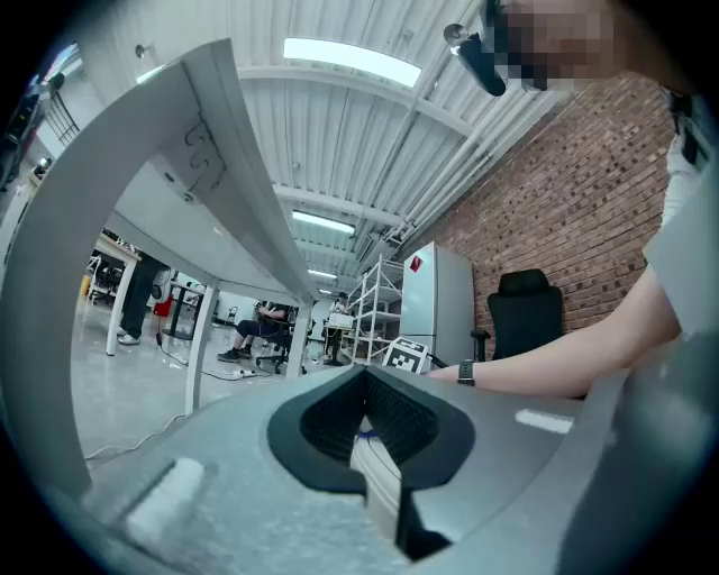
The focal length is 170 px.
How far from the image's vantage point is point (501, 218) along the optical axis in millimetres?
1307

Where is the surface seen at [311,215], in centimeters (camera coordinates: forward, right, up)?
(281.9, -89.0, 119.2)

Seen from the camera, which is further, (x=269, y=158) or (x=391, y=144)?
(x=269, y=158)

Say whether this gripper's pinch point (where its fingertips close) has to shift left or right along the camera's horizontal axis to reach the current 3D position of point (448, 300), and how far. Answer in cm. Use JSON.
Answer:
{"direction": "right", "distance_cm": 72.3}

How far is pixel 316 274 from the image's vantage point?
5151 mm

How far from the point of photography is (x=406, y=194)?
2.573 metres

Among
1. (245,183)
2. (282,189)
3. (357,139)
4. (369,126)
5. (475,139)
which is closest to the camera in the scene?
(245,183)

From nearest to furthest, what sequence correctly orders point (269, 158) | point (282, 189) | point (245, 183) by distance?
1. point (245, 183)
2. point (269, 158)
3. point (282, 189)

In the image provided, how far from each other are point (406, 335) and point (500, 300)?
0.849 metres

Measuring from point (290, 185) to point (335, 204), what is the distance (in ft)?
2.909

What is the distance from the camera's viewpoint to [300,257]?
38.0cm

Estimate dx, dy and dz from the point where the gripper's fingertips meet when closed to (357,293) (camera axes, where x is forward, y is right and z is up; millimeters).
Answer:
(4887, -139, -278)

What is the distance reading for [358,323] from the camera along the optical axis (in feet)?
10.398

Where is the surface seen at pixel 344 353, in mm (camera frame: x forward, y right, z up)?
(4038, -446, -1767)

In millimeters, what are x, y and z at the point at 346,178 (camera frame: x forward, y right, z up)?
(2403, -244, 1632)

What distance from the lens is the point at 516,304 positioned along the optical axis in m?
0.889

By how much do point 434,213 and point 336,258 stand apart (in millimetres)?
3295

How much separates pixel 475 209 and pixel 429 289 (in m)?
1.212

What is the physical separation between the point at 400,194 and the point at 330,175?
3.801 feet

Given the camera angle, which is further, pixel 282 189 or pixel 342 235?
pixel 342 235

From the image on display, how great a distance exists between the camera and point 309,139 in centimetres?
182.1

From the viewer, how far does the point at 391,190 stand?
2539 millimetres

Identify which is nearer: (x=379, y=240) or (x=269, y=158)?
(x=269, y=158)

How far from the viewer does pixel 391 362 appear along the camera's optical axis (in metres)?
0.270

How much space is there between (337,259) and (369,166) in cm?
315.9

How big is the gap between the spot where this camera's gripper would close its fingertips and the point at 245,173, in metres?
0.227

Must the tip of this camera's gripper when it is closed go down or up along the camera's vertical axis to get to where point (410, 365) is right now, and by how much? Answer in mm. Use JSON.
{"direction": "down", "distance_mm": 83}
